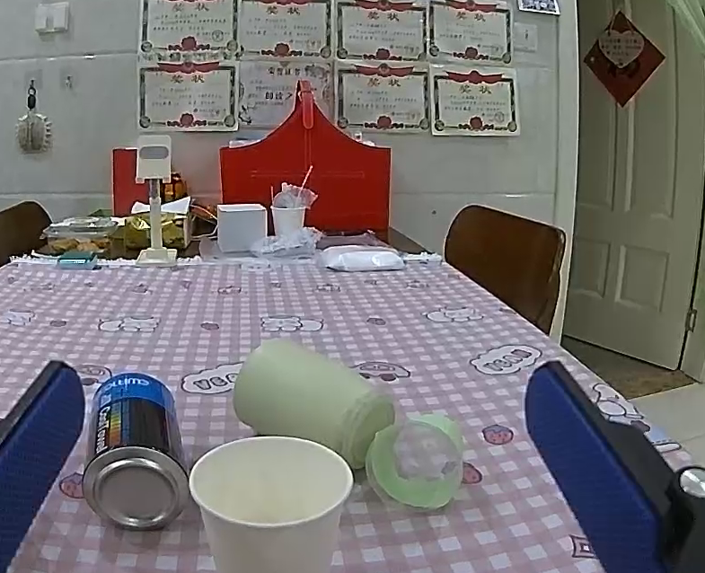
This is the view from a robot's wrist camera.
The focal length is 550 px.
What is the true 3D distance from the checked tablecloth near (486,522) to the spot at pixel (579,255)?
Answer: 94.6 in
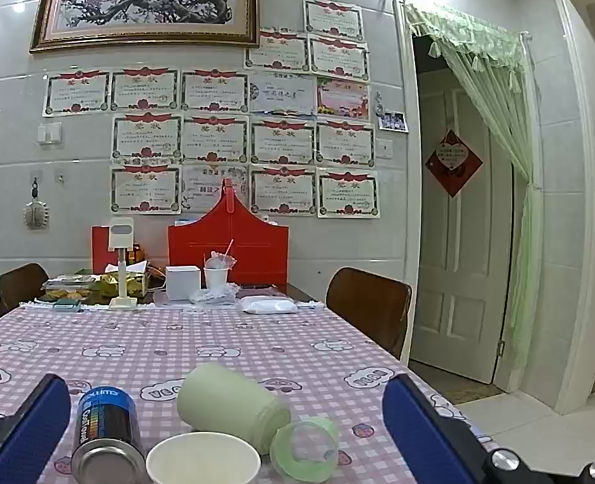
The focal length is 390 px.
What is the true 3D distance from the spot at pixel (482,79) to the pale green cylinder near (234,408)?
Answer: 80.3 in
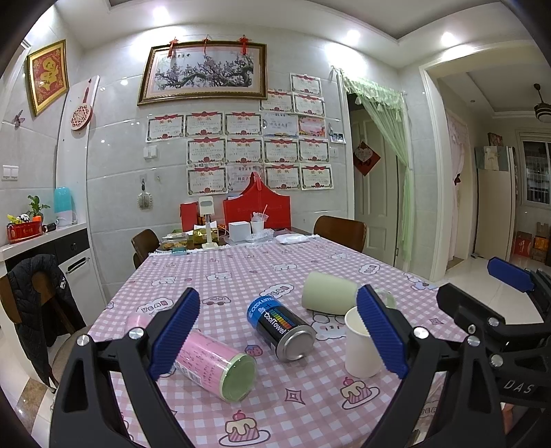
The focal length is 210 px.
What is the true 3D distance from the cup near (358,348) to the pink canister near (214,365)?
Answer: 6.5 in
